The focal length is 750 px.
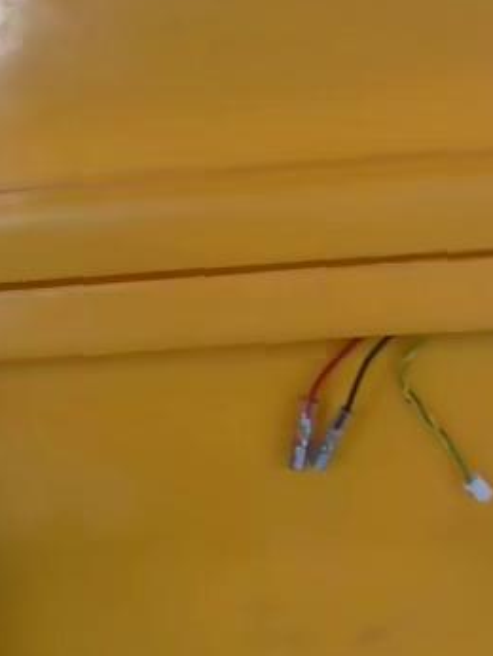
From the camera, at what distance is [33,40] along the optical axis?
0.214 m

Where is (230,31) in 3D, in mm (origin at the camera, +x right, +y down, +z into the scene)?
(-4, -78, 209)

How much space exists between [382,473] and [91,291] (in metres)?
0.114

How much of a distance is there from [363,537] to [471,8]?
0.154 m

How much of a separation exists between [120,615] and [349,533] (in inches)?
3.28

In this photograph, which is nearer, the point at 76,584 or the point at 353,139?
the point at 353,139

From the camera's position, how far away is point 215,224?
0.155 metres

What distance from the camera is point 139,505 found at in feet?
0.780

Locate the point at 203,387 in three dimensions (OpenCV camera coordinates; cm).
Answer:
(-1.3, 1.9, 22.9)

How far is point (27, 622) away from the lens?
250mm

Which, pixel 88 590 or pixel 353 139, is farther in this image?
pixel 88 590

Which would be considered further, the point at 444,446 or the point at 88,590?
the point at 88,590

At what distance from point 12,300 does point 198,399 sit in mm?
81

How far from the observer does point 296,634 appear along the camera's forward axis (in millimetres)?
242

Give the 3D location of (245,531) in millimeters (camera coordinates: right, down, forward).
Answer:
(0, 66, 236)

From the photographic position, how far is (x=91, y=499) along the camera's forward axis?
0.239 metres

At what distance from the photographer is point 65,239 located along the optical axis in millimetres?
158

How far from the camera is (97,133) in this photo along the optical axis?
0.217 meters

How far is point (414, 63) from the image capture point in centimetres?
20.6

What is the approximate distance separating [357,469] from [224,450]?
0.042 meters

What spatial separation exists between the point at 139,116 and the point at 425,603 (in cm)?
17.4
